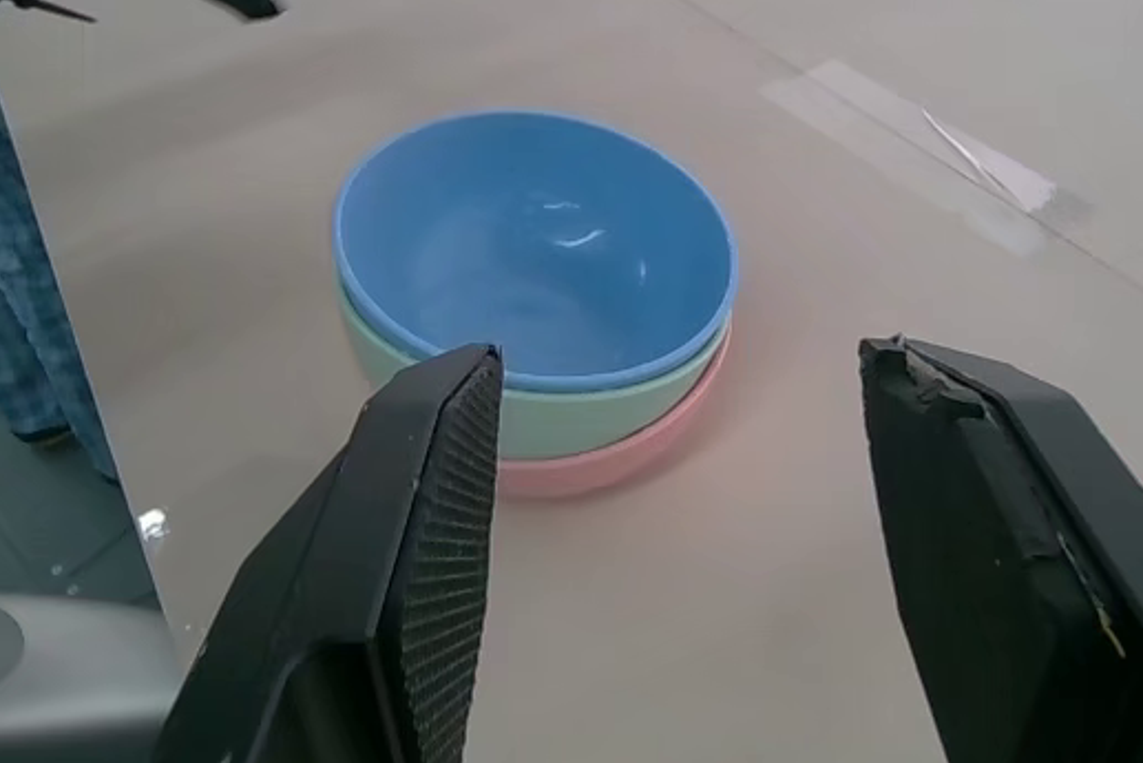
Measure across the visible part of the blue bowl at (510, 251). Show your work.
Physical size: about 12.9 cm
Endpoints: (334, 251), (735, 251)
Apparent size = 735 - 334 = 401 px
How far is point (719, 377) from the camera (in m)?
0.35
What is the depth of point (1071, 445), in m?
0.07
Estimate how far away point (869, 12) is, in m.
0.56
